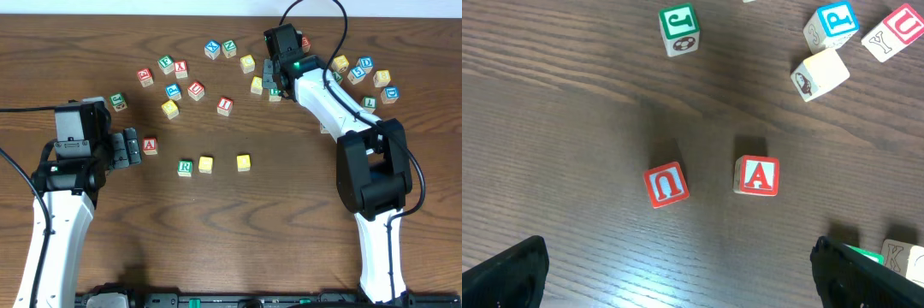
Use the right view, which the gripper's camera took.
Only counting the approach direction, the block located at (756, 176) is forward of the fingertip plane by 12 cm.
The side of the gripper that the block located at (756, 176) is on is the right.
